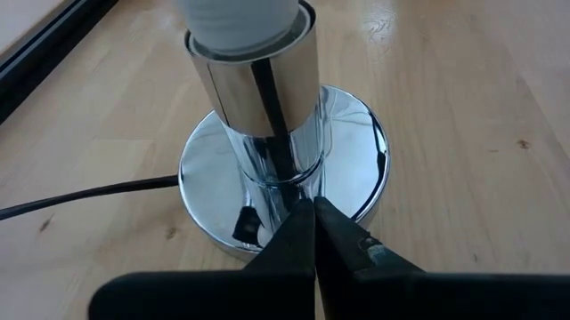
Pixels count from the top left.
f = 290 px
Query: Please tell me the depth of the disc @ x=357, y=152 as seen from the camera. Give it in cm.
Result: approx. 13.6 centimetres
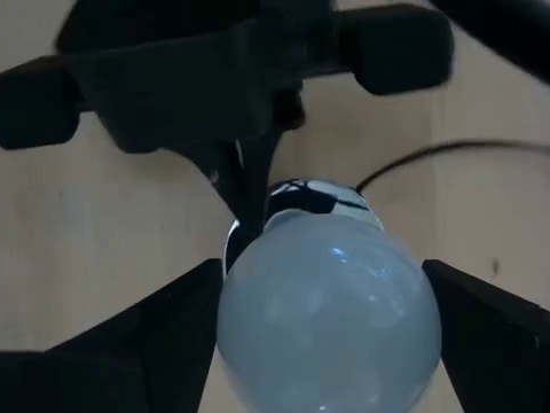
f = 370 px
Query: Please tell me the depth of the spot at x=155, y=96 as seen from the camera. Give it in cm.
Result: approx. 9.8 centimetres
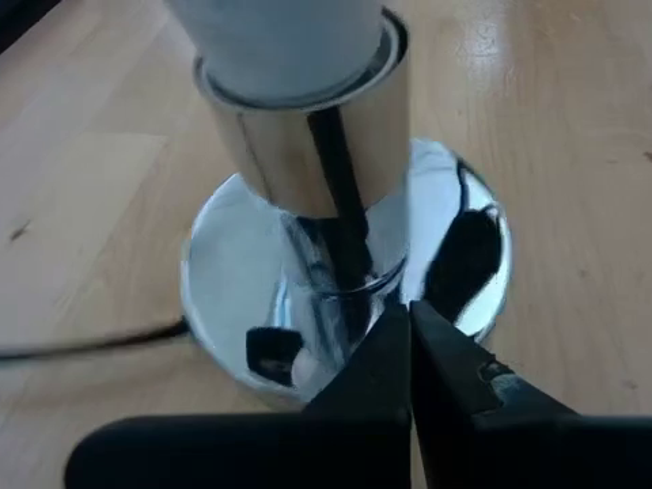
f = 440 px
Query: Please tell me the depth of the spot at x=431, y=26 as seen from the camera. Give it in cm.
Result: approx. 22.2 centimetres
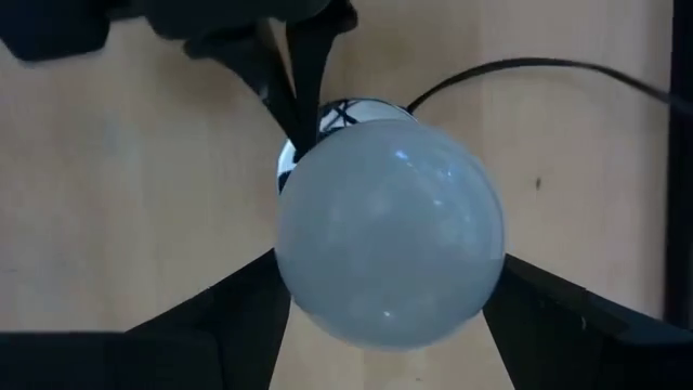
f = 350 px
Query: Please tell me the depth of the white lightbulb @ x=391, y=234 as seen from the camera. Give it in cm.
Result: approx. 7.9 centimetres
